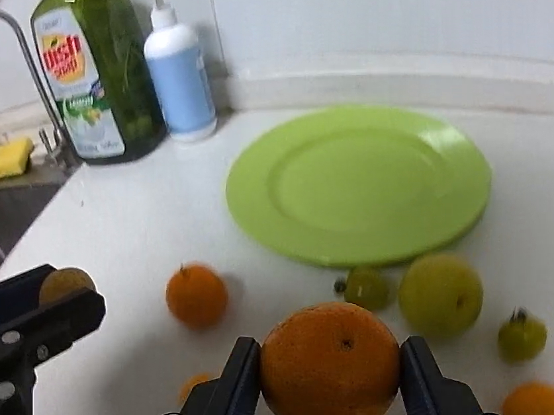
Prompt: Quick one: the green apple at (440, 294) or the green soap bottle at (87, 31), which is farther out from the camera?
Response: the green soap bottle

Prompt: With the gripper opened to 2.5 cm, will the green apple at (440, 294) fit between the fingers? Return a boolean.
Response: false

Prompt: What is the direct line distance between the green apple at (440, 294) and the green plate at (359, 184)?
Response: approximately 15.8 cm

